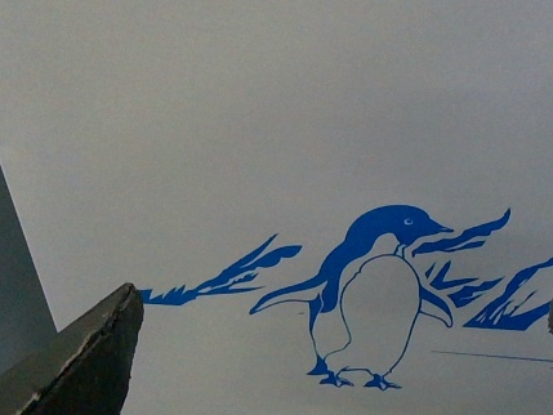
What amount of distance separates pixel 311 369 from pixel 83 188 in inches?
6.40

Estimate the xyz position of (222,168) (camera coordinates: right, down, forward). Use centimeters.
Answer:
(-2.6, -1.9, 24.8)

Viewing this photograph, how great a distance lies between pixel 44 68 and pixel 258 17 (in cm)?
10.3

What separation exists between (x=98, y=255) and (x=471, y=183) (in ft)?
0.643

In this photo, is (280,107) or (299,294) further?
(299,294)

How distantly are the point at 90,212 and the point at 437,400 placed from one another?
224 mm

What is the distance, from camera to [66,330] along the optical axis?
0.275 feet

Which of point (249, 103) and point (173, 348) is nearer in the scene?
point (249, 103)

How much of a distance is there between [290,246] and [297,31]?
107mm

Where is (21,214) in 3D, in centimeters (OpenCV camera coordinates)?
(-13.4, 0.4, 27.6)

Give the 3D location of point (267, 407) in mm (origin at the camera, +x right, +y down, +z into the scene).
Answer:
(-5, 126, 327)

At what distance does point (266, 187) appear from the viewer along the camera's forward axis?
25.0cm

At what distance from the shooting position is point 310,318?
283 mm

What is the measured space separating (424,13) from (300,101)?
0.063 meters

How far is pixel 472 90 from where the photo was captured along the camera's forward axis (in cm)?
21.5

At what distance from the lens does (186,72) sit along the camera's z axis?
0.228 meters

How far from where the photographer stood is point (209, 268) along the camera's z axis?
0.276 m

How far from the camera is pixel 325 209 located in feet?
0.826

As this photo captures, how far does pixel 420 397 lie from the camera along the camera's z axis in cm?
30.4

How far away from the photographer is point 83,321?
86 mm
